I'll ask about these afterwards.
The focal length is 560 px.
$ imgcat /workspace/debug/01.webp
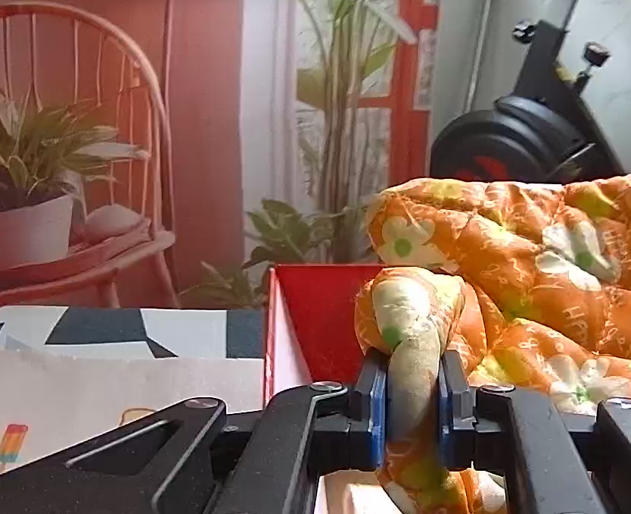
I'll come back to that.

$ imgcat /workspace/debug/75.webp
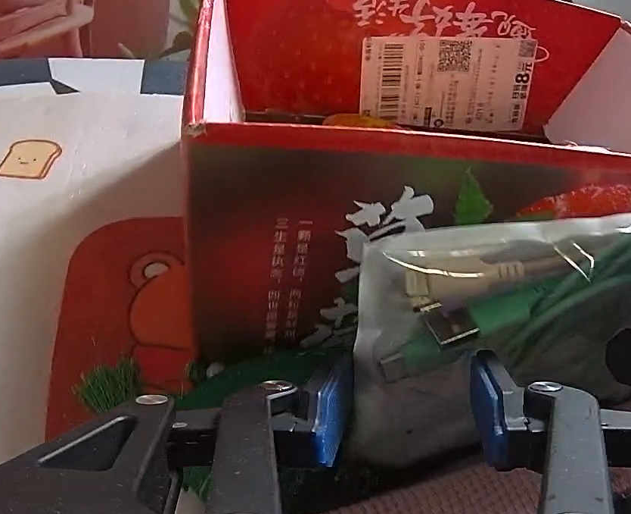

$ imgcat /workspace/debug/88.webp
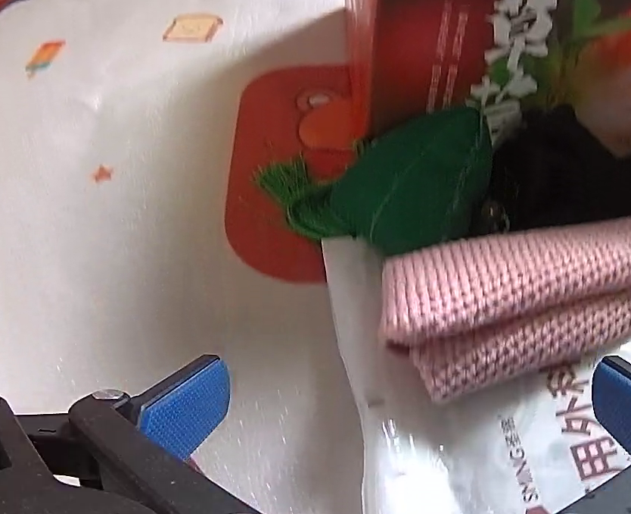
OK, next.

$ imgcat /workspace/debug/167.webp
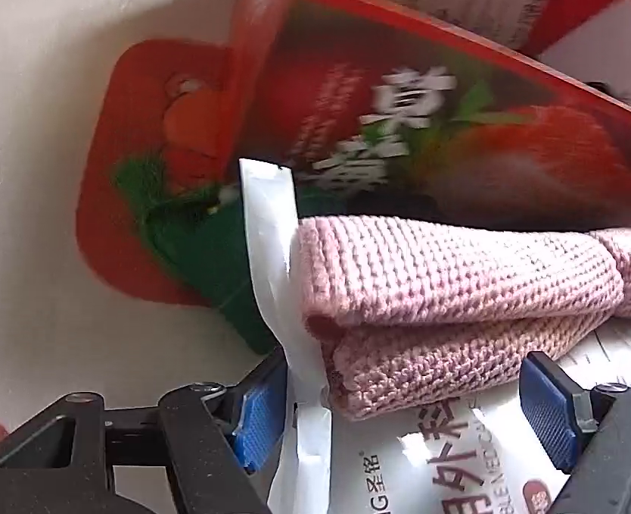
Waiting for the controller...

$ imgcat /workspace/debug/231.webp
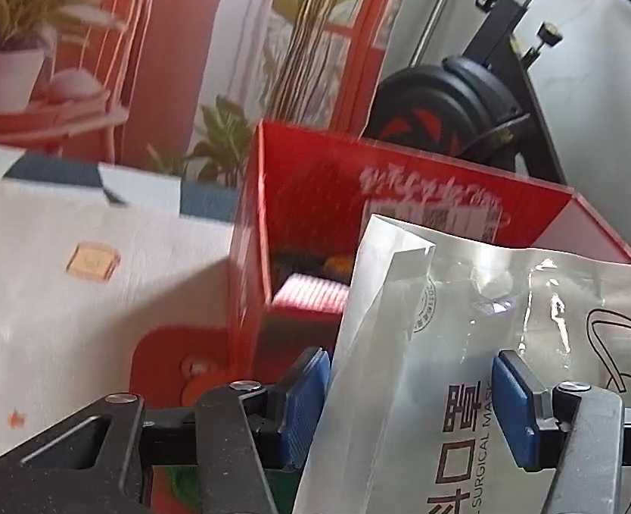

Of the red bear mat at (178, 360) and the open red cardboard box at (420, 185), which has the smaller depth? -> The red bear mat is nearer the lens.
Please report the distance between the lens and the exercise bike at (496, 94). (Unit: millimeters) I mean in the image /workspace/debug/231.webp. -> Somewhere near 1146 mm.
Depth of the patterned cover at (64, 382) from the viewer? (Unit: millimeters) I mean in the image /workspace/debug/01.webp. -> About 478 mm from the camera.
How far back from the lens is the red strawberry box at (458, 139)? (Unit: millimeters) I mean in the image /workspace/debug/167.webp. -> The red strawberry box at (458, 139) sits about 238 mm away.
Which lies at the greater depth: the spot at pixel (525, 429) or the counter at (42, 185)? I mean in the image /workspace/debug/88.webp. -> I'd go with the counter at (42, 185).
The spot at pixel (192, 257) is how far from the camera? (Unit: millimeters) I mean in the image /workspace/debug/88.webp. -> Close to 248 mm.
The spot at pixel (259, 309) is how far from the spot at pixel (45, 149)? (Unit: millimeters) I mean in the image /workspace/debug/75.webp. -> 244 mm or so.
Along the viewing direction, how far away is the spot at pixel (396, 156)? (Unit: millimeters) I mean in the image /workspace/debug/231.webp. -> Estimated at 461 mm.
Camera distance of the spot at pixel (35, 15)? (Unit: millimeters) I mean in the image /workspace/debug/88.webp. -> 423 mm, roughly.
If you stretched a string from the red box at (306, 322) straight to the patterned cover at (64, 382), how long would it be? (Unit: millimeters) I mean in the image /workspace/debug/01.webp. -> The distance is about 240 mm.
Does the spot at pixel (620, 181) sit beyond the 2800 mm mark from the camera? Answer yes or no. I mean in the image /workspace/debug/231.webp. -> No.
